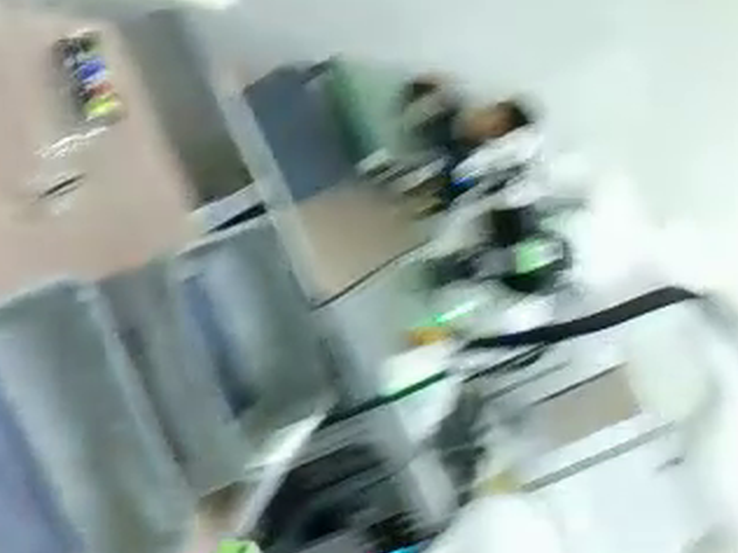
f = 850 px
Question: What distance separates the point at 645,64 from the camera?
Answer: 3.24 m

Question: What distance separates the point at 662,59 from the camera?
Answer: 3.22 m

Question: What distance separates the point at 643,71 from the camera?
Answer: 3.25 m

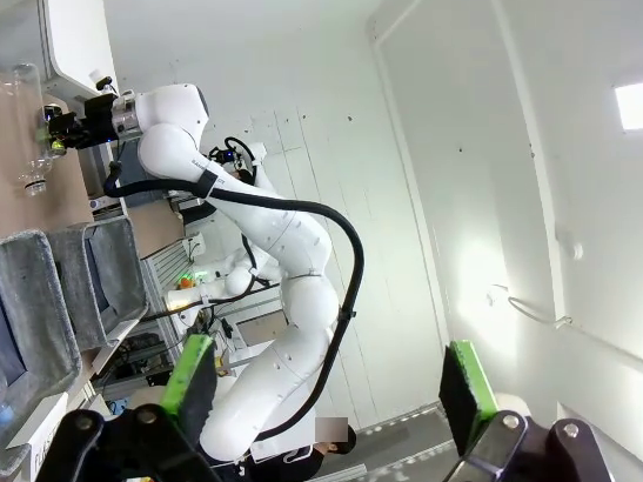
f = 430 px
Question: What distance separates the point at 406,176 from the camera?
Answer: 3.61 m

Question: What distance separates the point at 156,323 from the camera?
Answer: 1.88 m

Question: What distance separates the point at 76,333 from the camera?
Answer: 0.65 m

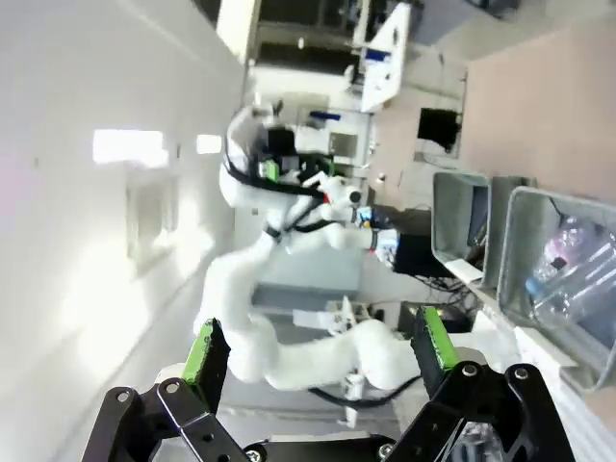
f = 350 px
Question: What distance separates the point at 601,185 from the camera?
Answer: 0.39 m

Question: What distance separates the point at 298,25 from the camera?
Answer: 4.83 m

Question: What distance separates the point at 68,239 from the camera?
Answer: 1.71 m

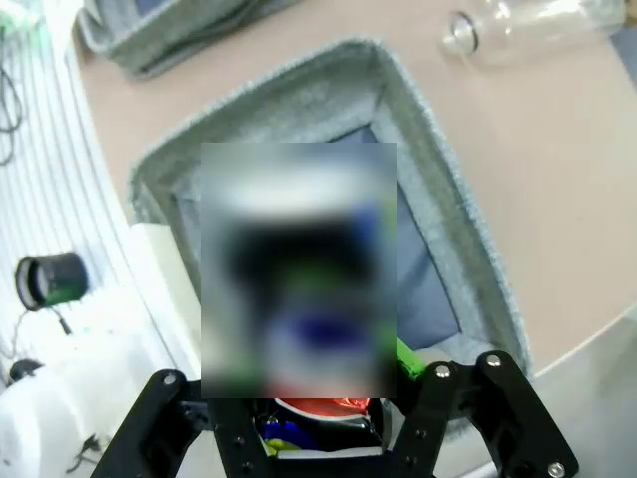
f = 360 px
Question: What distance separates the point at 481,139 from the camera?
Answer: 0.31 m

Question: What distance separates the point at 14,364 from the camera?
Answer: 0.50 m

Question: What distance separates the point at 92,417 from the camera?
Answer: 0.33 m

